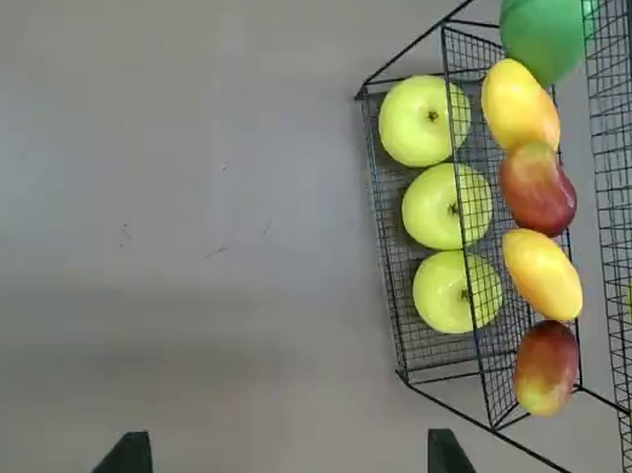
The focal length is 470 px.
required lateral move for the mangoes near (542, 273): right
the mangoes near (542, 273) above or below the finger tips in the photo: above
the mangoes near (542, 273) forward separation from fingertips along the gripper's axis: 12 inches
